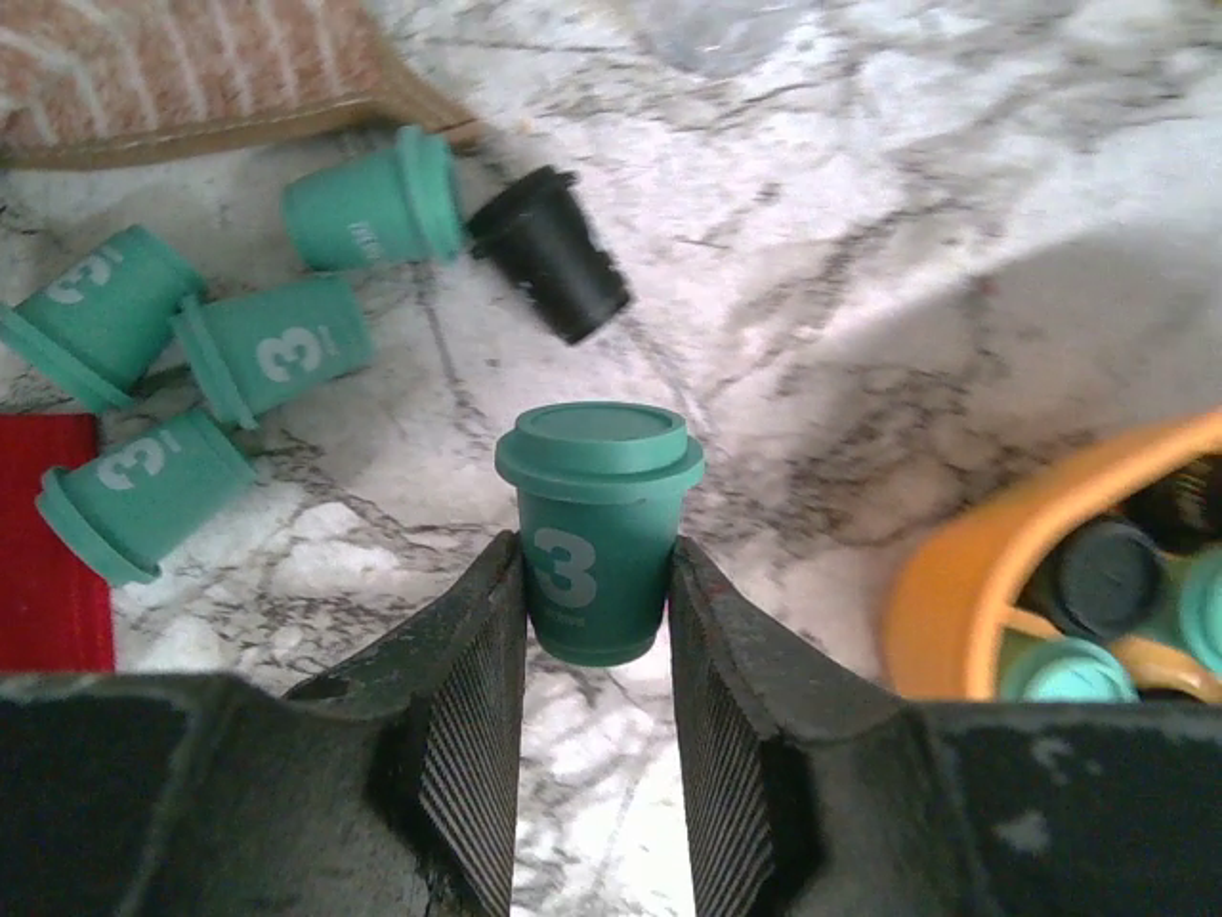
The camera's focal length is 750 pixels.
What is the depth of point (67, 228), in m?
0.205
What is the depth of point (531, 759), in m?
0.219
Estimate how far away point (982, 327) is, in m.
0.244
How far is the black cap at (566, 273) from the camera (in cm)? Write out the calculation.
Actual size ≈ 4.2 cm
Opposite edges: (506, 189), (603, 323)
Size in pixels = √((603 - 506)² + (323 - 189)²) = 165 px
Distance = focal length · actual size / size in pixels = 750 · 4.2 / 165 = 19.1 cm
